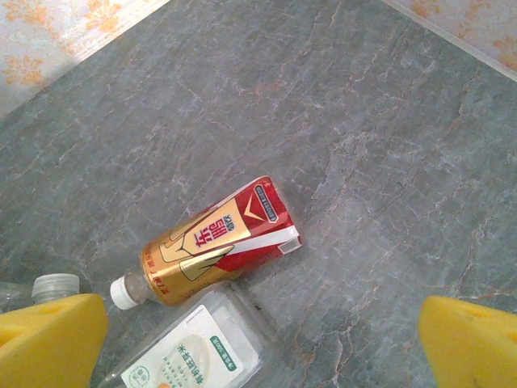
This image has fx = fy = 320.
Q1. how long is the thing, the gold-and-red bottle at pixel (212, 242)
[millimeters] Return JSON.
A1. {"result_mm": 180}

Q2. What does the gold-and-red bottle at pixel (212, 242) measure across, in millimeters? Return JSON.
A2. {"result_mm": 58}

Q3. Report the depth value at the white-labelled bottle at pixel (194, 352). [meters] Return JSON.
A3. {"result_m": 0.248}

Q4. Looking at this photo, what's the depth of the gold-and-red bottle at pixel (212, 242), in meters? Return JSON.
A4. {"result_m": 0.266}

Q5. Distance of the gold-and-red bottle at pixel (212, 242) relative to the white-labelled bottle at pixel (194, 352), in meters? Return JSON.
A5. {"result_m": 0.086}

